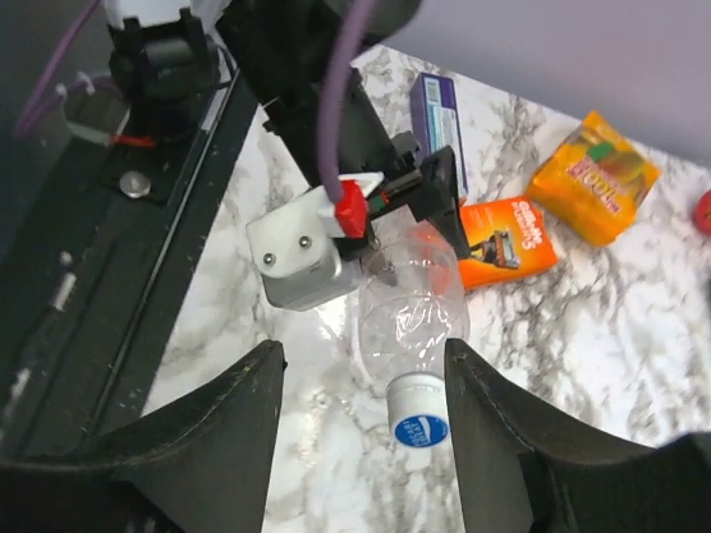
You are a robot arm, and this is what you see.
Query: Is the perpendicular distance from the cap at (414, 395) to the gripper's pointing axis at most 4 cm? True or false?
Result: False
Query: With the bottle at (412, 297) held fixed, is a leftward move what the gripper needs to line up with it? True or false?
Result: False
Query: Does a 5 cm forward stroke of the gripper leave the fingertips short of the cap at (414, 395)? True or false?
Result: False
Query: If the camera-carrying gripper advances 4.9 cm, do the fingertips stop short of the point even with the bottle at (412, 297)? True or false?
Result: True
